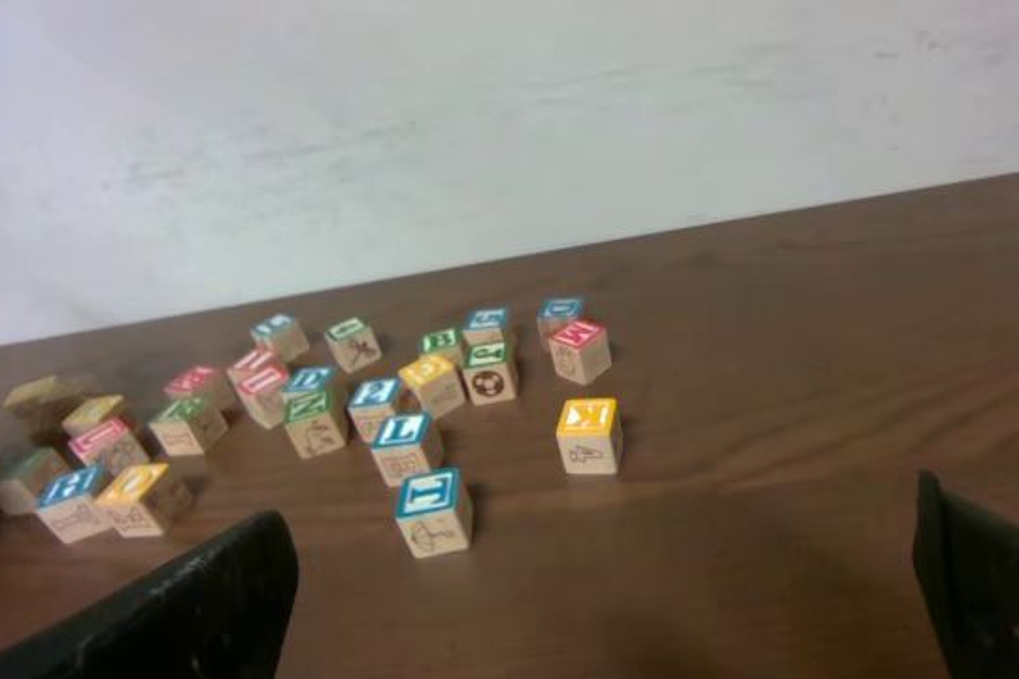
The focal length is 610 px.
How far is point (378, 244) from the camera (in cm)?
61.5
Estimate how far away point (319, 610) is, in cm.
29.7
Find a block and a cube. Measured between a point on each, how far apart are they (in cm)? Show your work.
Block: pixel (434, 510), depth ≈ 29.8 cm
Cube: pixel (70, 512), depth ≈ 35.7 cm
Offset in the image plane ≈ 23.2 cm
Depth offset = 35.7 − 29.8 = 5.9 cm
Distance = √(offset in the image plane² + depth offset²) = √(23.2² + 5.9²) = 23.9 cm
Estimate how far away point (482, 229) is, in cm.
61.1
